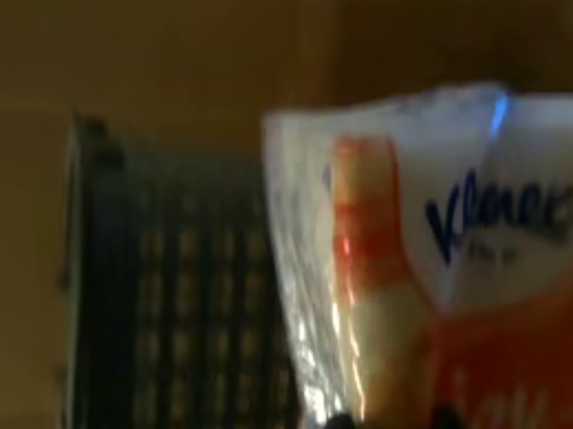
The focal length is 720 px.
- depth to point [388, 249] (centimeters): 9
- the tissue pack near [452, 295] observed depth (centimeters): 9
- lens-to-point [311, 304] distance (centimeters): 10
